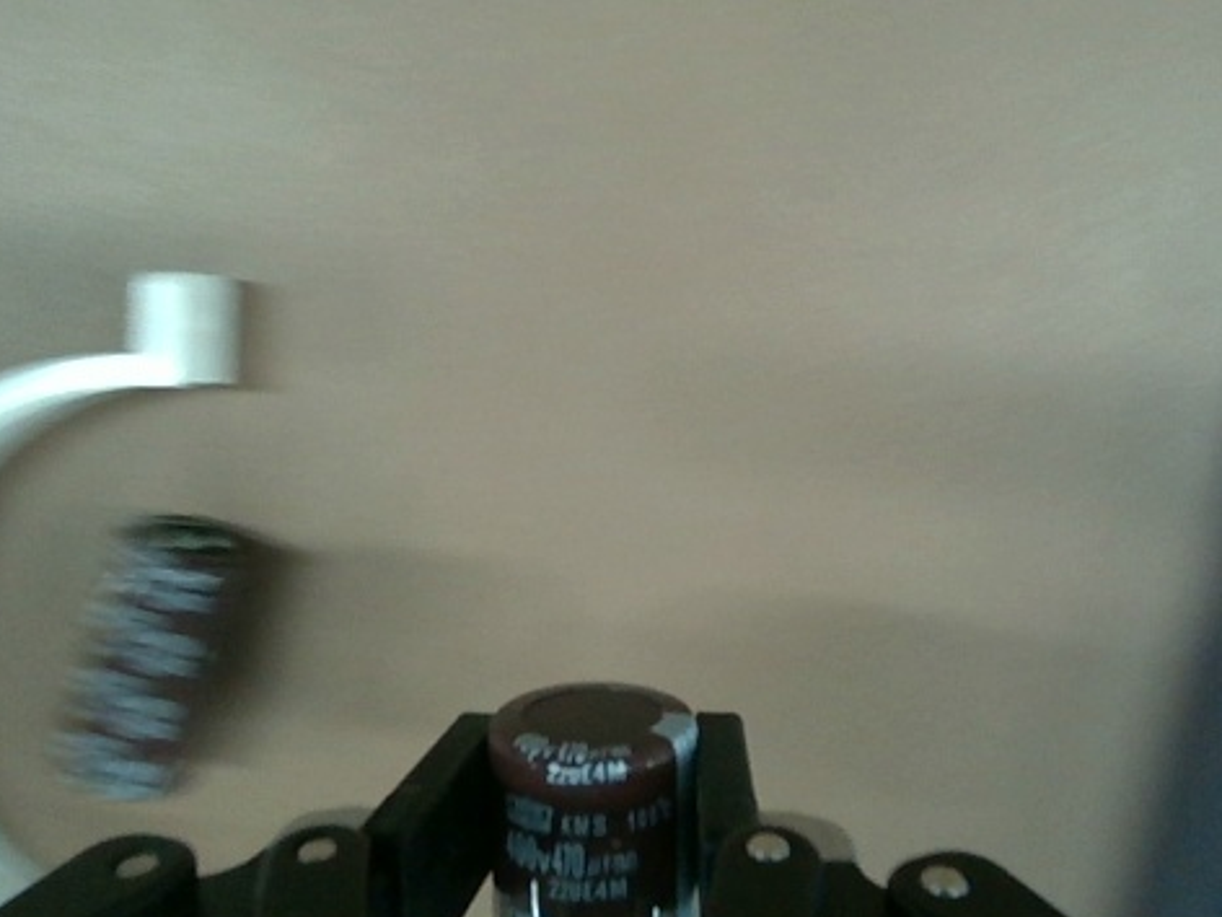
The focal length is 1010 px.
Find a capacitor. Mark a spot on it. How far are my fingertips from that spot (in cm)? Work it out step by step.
Where the fingertips would meet: pixel (589, 802), depth ≈ 16.4 cm
Capacitor: pixel (174, 578), depth ≈ 22.2 cm
Ahead = object depth − fingertip depth = 22.2 − 16.4 = 5.8 cm
Right of the fingertips ≈ -9.6 cm
Down from the fingertips ≈ -2.8 cm
Total distance = √(ahead² + right² + down²) = √(5.8² + (-9.6)² + (-2.8)²) = 11.6 cm
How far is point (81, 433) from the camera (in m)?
0.25
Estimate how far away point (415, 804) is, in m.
0.13
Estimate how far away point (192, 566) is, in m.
0.22
